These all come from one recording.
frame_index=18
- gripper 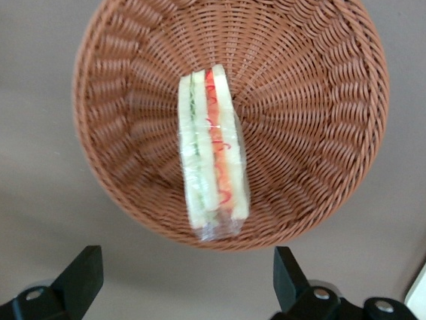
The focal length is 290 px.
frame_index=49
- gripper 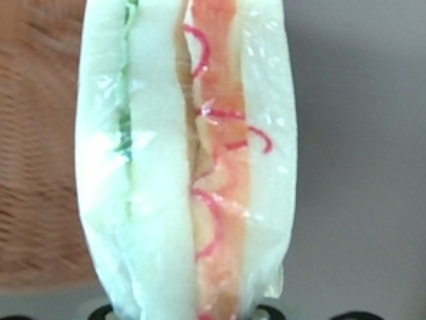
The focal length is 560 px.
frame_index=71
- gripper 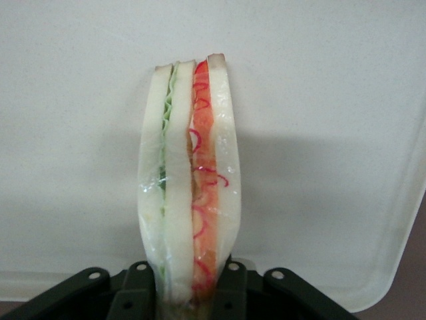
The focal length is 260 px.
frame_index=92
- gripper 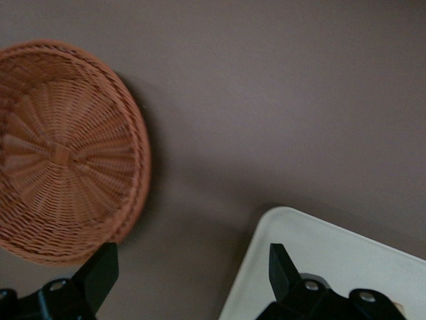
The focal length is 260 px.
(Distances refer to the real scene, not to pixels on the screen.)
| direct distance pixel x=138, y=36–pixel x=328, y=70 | 25.4 cm |
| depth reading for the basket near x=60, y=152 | 37.2 cm |
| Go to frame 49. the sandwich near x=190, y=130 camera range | 11.6 cm |
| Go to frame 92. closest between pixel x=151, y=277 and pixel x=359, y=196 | pixel x=359, y=196 |
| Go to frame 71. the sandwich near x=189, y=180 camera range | 12.0 cm |
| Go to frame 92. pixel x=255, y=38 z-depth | 32.9 cm |
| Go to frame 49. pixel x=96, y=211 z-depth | 11.6 cm |
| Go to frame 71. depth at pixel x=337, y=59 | 17.5 cm |
